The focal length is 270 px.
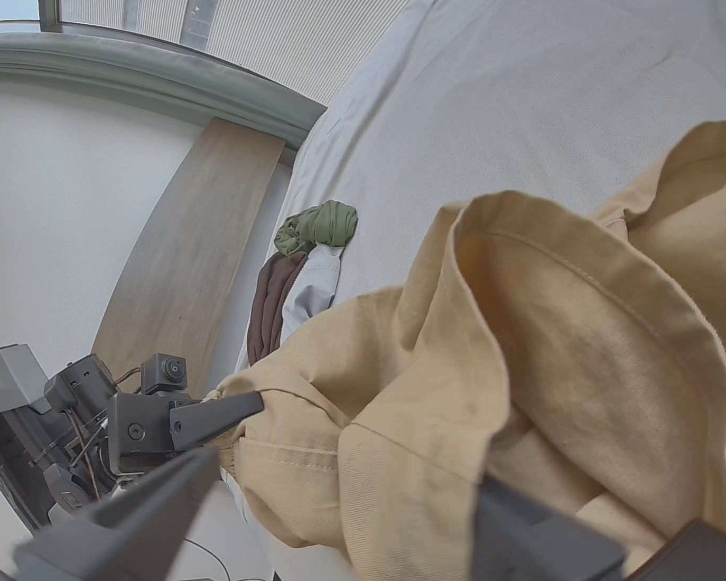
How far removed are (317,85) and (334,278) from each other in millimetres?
1126

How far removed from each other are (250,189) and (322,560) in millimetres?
1201

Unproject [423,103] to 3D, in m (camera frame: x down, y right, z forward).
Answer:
(-0.271, 0.095, 0.361)

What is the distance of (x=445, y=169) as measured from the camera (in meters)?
0.279

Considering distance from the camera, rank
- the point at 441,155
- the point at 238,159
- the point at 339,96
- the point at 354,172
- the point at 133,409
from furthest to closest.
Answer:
the point at 238,159
the point at 339,96
the point at 354,172
the point at 441,155
the point at 133,409

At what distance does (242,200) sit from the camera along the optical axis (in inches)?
40.59

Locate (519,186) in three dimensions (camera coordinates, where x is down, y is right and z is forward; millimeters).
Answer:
(-80, 122, 195)

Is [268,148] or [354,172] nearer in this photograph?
[354,172]

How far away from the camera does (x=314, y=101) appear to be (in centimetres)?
108.6

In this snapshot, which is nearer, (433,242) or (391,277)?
(433,242)

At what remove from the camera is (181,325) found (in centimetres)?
76.9

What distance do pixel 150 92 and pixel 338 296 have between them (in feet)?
4.645

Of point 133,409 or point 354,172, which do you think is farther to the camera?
point 354,172

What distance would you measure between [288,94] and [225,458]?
1.352 metres

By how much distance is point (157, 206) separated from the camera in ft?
2.763

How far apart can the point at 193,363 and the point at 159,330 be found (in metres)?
0.157

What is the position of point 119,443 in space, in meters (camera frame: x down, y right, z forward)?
(0.087, -0.136, 0.103)

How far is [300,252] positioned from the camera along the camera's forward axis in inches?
17.64

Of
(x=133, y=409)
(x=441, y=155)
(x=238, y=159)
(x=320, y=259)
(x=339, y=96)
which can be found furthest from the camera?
(x=238, y=159)

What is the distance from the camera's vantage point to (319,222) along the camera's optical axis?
44.0 cm

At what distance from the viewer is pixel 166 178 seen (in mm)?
951

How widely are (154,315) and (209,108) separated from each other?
0.992 meters

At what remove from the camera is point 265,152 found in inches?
45.98
